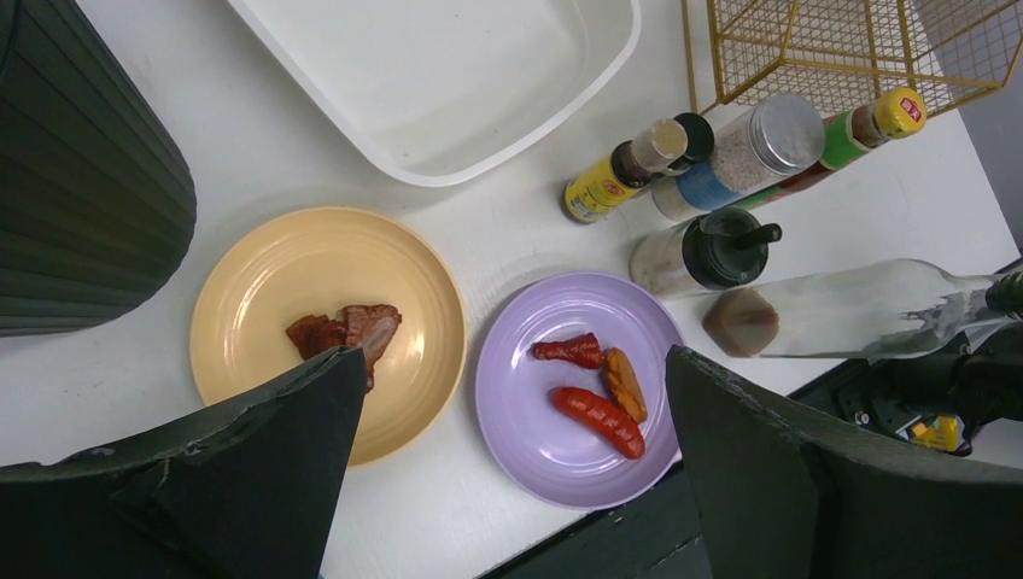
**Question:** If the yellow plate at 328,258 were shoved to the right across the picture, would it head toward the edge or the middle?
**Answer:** The middle.

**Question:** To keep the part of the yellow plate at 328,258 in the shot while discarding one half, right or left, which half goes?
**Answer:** Right.

